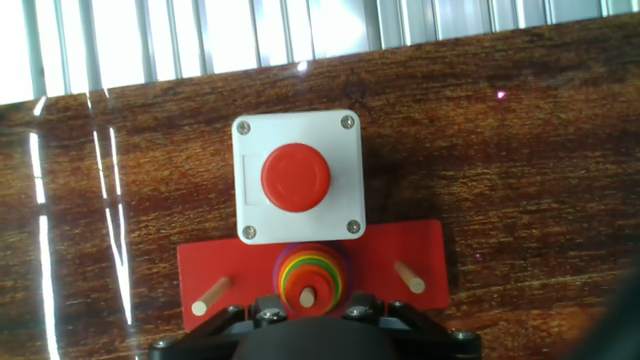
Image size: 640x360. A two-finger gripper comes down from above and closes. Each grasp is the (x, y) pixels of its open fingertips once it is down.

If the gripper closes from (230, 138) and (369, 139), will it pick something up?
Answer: Yes

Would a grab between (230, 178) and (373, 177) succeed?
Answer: Yes

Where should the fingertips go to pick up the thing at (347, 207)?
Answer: [[229, 180], [375, 175]]

